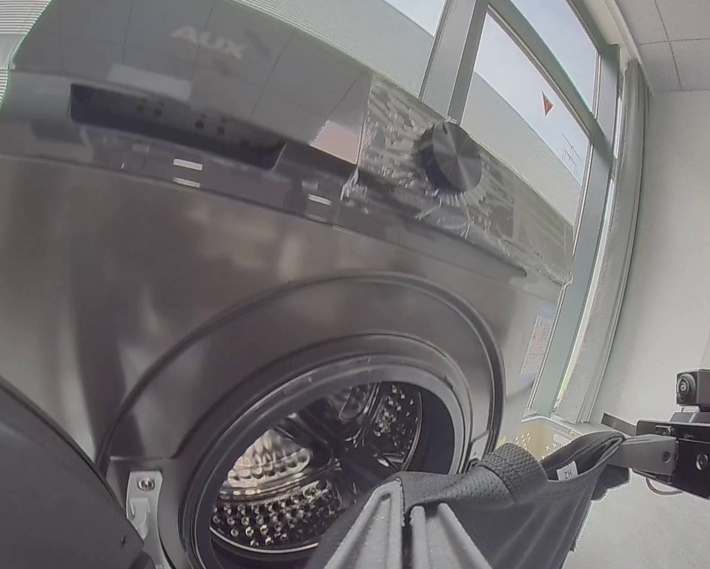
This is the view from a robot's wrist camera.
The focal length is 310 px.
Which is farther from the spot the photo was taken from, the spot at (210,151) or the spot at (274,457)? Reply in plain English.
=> The spot at (274,457) sits farther back.
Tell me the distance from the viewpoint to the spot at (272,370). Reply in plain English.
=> It's about 211 millimeters away.
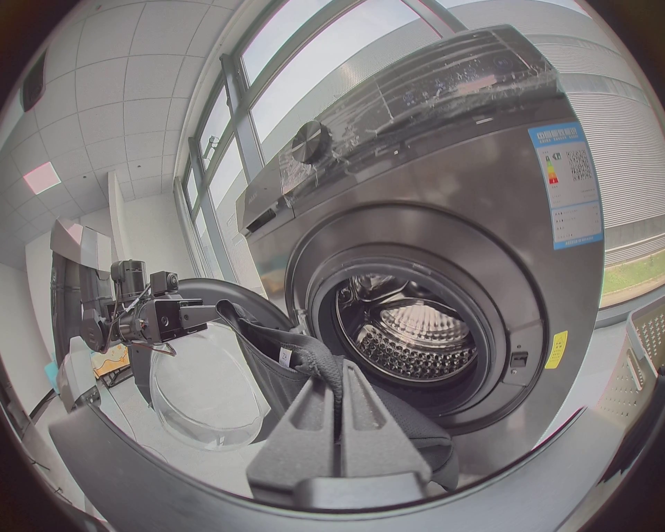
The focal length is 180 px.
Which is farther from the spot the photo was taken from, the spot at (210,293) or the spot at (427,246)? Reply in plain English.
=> The spot at (210,293) sits farther back.
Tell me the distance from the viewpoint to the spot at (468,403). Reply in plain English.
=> It's about 197 millimeters away.
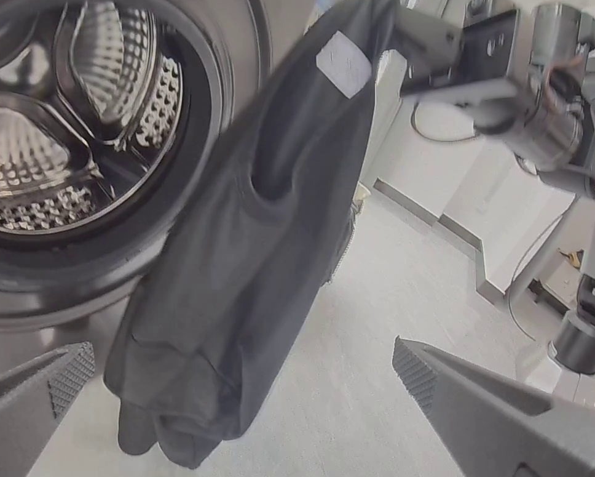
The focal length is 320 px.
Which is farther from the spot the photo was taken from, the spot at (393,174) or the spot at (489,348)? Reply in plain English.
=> The spot at (393,174) sits farther back.
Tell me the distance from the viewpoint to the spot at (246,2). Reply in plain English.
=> It's about 264 millimeters away.
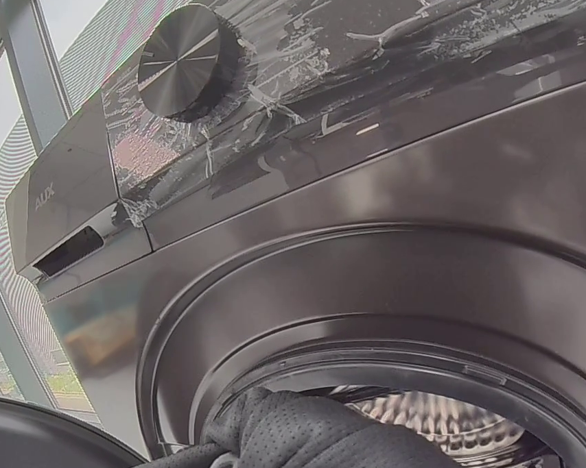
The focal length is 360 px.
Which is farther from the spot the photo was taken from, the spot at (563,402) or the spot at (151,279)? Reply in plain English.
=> The spot at (151,279) sits farther back.
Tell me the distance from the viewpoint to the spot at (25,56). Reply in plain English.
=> It's about 1089 millimeters away.
